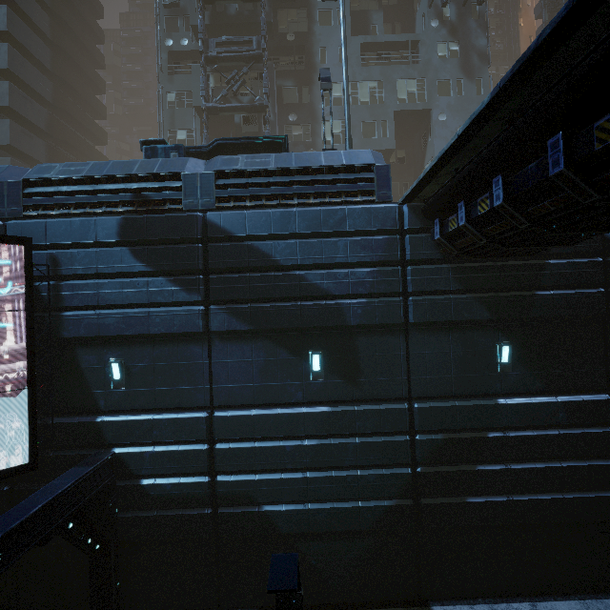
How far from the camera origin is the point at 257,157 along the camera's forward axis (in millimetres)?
10000

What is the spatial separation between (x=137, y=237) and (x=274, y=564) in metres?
8.79

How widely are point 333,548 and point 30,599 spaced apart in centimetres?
920

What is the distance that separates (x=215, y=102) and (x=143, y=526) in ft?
78.7

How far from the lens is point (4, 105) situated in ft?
77.4

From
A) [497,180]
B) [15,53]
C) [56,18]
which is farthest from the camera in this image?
[56,18]

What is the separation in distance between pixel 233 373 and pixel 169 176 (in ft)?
21.2

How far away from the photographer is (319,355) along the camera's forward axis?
915 cm

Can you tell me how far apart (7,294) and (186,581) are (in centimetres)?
1022

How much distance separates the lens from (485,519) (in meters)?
8.95

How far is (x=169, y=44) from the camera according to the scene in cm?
2370

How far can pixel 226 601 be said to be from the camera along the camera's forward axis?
9.12m

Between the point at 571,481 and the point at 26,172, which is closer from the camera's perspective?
the point at 571,481

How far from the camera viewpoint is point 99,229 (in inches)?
360

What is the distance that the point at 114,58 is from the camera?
5538 centimetres

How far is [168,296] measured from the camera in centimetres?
909

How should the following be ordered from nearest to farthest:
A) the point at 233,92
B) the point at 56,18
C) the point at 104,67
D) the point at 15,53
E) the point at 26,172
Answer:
the point at 26,172, the point at 233,92, the point at 15,53, the point at 56,18, the point at 104,67

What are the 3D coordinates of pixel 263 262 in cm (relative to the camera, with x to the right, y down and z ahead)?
(-124, -127, 910)

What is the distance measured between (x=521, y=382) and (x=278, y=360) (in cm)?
739

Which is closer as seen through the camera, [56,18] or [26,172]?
[26,172]

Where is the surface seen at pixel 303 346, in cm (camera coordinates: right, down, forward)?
(-4, 126, 927)

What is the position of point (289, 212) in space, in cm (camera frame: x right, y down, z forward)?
(-47, -278, 913)

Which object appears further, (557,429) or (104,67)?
(104,67)
